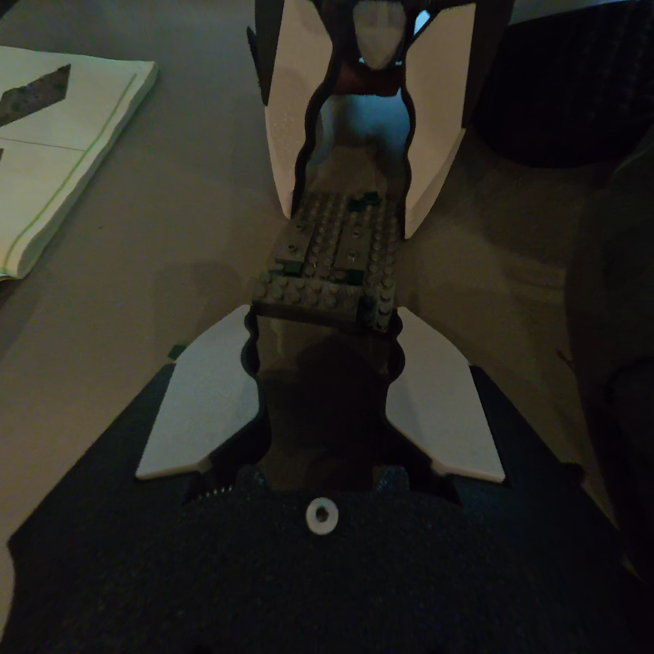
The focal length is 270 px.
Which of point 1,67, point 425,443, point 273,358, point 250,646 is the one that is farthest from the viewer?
point 1,67

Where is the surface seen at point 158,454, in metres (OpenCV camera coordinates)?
(-0.038, 0.029, 0.062)

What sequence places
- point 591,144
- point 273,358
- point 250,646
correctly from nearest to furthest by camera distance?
point 250,646
point 273,358
point 591,144

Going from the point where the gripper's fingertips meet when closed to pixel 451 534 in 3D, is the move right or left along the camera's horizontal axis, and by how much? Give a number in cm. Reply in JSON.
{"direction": "right", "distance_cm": 2.3}

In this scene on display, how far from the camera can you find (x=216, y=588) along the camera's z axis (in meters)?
0.041

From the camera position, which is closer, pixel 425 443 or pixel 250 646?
pixel 250 646

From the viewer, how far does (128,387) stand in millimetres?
146

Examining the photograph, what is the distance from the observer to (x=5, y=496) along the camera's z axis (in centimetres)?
13.1

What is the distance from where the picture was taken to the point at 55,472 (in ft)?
0.438

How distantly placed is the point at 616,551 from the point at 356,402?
0.123m

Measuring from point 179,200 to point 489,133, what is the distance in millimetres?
217

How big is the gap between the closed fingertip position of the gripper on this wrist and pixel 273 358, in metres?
0.039

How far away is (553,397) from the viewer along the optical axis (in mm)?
139

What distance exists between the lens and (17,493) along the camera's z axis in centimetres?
13.1

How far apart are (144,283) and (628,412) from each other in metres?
0.255

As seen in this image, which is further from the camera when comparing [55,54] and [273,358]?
[55,54]

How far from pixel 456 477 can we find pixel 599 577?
0.078 feet

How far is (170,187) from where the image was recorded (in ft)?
0.620

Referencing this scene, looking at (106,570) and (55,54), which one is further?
(55,54)

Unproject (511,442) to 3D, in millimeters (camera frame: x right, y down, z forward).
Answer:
(45, 28, 66)

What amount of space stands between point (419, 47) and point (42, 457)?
260 mm

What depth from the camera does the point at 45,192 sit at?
18.4 cm

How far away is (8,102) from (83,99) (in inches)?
2.41

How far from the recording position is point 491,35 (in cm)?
11.2

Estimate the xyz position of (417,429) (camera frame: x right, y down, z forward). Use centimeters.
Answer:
(2.3, 2.6, 6.9)

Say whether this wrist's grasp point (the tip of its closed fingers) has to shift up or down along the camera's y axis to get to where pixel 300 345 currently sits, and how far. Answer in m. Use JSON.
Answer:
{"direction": "down", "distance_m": 0.019}

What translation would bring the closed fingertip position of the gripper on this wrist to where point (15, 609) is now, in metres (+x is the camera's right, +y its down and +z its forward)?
(-0.045, 0.052, -0.103)
